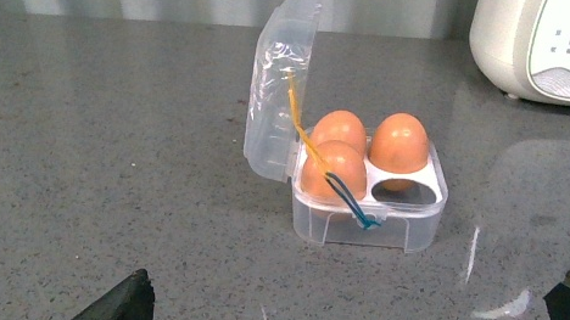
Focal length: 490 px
Tell me whether the jaws would still fall short of the box near (407,214) once pushed 8 cm along their axis.

Yes

Determine the left-right offset of the box near (407,214) from the fingertips. I need it in centimeters. A rough figure will do. Use signs: + is right.

5

Estimate how much forward motion is left before the fingertips draw even with the egg near (339,124). I need it in centimeters. A rough figure will do.

23

